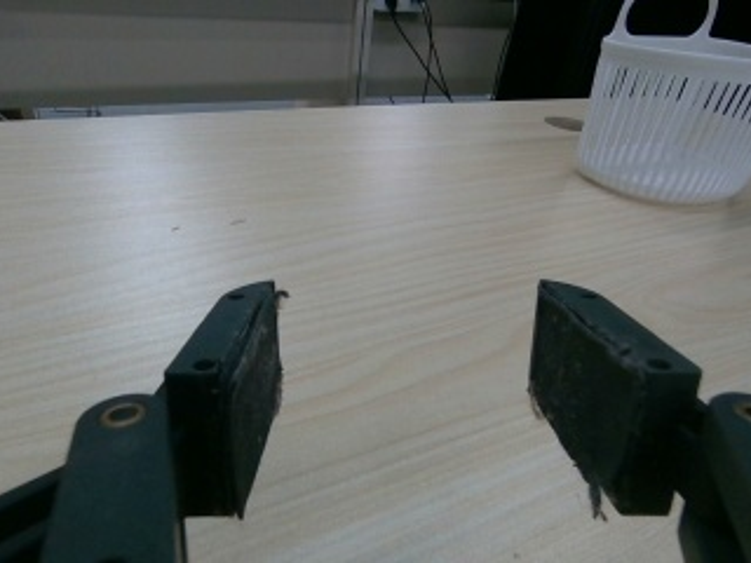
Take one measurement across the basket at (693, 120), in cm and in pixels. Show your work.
Physical span ≈ 13.1 cm
Edge pixels: (630, 194), (720, 40)
Span in pixels = sqrt((720 - 630)^2 + (194 - 40)^2) = 178 px
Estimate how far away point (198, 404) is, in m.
0.070
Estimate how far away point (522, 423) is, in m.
0.186
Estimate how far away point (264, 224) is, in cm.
28.8
